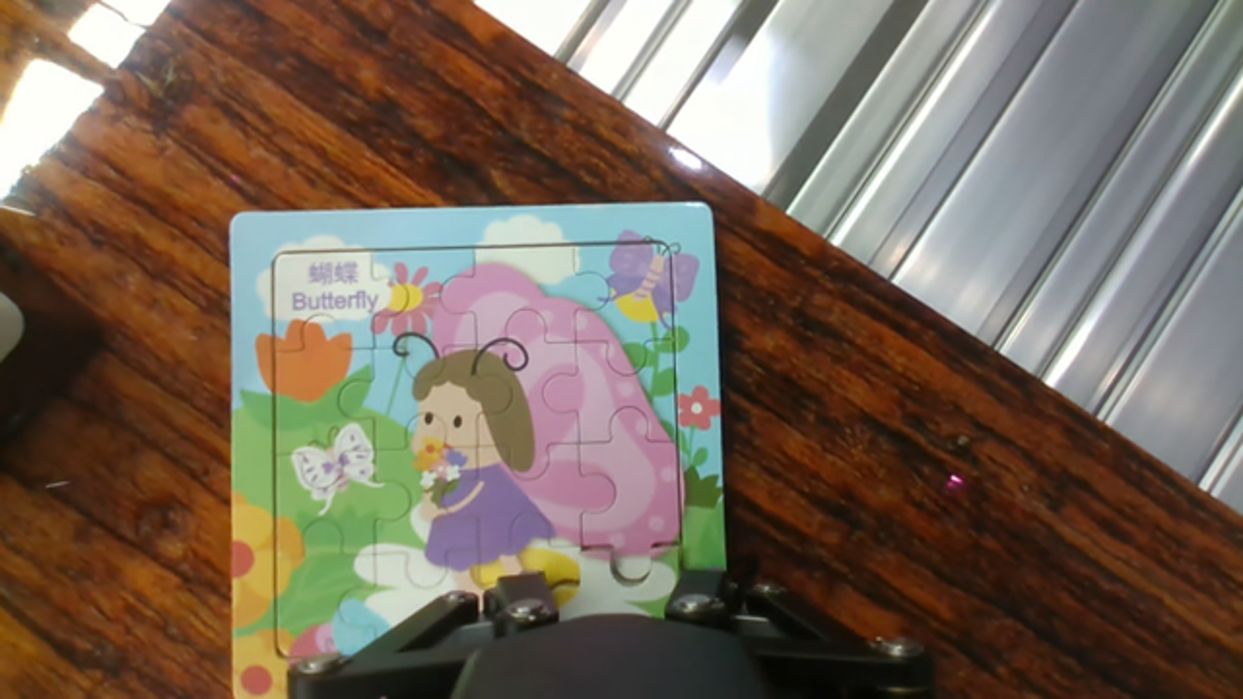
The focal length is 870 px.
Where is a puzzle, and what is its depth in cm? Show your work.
Pixel: (476, 362)
Opposite edges: (234, 455), (720, 443)
Size in the image = √((720 − 234)² + (455 − 443)²) = 486 px
True size ≈ 14.8 cm
Distance from the camera = focal length × true size / size in the image = 870 × 14.8 / 486 = 26.5 cm
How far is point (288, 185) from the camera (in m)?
0.276
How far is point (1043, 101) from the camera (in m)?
0.285
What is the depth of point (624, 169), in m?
0.279
